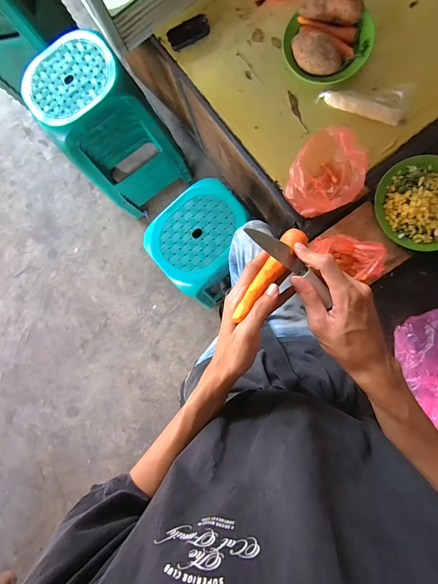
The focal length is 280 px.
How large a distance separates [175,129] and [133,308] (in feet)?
3.283

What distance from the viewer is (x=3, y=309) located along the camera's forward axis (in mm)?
1681

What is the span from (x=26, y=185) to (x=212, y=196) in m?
1.426

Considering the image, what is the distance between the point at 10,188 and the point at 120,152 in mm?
1059

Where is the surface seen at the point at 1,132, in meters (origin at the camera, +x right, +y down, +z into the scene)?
(-1.299, -0.949, 1.688)

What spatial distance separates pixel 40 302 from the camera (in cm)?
164.6

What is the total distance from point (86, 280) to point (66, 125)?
89.7 cm

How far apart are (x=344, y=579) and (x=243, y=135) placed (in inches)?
32.24

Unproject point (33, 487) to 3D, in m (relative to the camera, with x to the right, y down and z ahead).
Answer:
(-1.053, 1.108, 1.610)

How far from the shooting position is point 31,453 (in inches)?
62.95

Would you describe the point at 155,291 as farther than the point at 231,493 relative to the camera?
Yes

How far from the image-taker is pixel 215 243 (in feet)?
2.774

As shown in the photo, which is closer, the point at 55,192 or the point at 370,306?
the point at 370,306

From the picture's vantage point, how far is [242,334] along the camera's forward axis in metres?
0.309

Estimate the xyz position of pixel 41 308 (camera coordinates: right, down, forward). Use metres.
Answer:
(-1.027, 0.093, 1.636)

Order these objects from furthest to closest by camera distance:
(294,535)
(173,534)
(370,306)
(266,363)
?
(266,363)
(370,306)
(173,534)
(294,535)

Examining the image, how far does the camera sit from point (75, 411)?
61.35 inches

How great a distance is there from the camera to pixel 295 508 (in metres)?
0.225

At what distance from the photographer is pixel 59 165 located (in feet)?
5.165

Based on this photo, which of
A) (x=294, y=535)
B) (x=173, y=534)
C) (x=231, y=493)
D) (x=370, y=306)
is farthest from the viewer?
(x=370, y=306)

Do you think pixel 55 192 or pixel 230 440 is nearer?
pixel 230 440

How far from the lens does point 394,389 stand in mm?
310

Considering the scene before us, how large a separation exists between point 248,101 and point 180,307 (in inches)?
39.85
